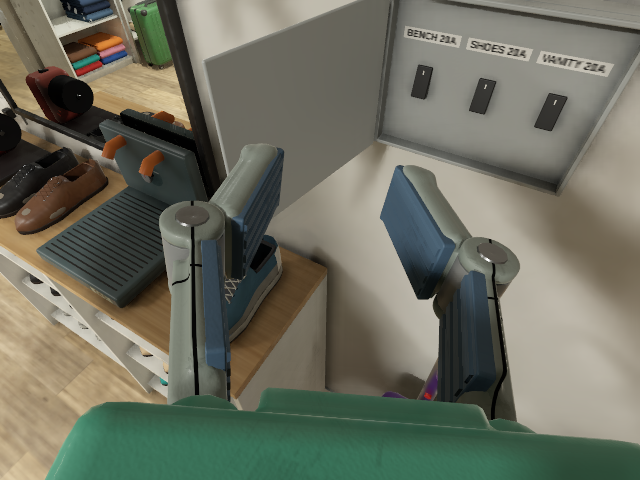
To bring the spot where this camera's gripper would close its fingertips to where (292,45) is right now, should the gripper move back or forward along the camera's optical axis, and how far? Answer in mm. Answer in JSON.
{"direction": "forward", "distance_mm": 220}

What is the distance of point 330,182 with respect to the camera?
0.760 meters

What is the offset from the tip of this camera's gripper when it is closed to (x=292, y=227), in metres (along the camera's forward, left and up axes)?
(0.802, 0.073, 0.017)

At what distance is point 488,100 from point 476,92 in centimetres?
1.8

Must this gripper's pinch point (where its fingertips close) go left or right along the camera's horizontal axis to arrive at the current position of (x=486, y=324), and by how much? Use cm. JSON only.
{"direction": "right", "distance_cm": 2.9}

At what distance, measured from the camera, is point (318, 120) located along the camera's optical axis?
432 millimetres

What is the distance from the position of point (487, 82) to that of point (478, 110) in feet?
0.109

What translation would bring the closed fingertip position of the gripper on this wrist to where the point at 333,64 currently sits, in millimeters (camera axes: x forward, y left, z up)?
(279, -9, 175)

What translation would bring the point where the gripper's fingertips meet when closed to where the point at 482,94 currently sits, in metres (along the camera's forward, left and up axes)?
(0.335, -0.193, 0.164)

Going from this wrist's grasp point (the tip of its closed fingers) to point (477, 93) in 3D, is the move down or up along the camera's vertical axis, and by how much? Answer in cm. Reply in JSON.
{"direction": "up", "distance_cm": 16.7}

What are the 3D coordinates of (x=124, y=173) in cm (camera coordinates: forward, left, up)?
(105.2, 54.5, 18.5)

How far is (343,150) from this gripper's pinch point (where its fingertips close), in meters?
0.397

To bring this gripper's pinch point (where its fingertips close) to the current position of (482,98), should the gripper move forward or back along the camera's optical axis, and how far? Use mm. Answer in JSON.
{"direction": "forward", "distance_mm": 337}

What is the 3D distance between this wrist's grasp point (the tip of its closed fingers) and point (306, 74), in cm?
29.7

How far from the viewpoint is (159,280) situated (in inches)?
36.04

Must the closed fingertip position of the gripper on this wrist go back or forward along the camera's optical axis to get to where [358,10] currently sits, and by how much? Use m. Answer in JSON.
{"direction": "forward", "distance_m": 0.268}

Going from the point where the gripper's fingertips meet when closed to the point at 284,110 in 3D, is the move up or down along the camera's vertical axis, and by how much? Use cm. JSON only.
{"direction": "up", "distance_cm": 11.7}

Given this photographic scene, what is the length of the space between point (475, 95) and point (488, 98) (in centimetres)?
1.6

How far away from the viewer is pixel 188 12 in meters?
0.668

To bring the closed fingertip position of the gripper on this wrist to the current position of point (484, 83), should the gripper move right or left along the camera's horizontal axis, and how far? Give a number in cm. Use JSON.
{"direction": "right", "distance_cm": 19.3}
